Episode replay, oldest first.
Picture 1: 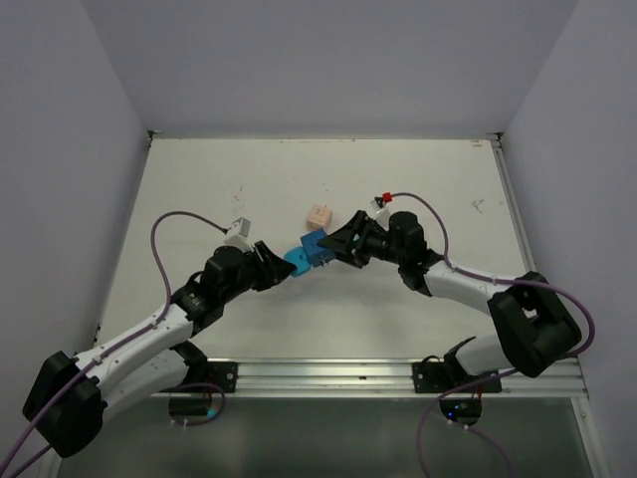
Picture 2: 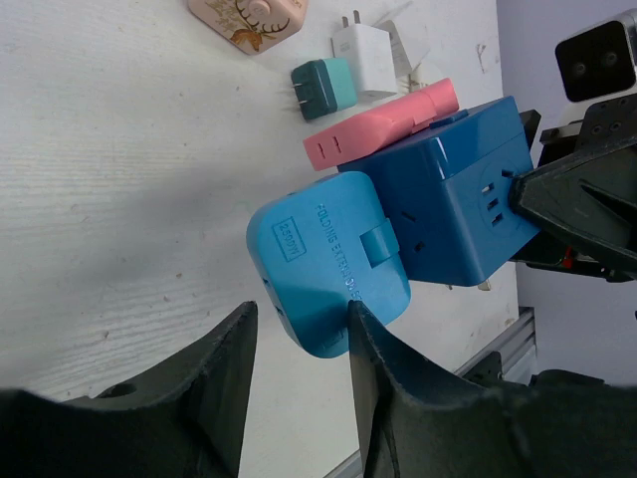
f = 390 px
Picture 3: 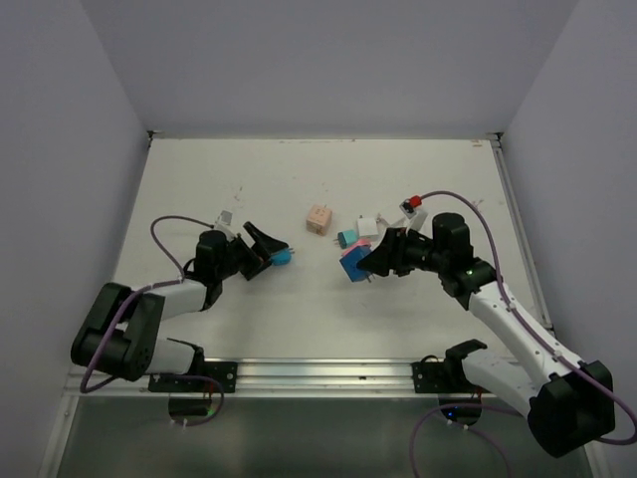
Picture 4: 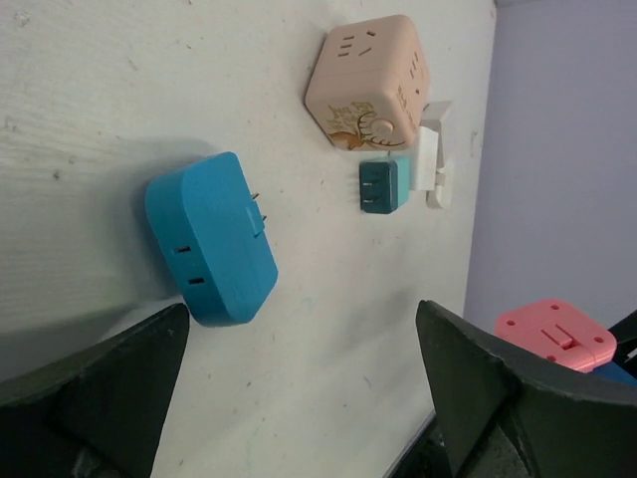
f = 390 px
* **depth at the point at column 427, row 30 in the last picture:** 40.4 cm.
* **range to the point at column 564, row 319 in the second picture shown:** 69.8 cm.
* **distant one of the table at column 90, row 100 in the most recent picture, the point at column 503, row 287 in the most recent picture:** The point at column 503, row 287 in the most recent picture.
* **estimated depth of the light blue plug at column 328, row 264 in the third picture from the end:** 14.5 cm.
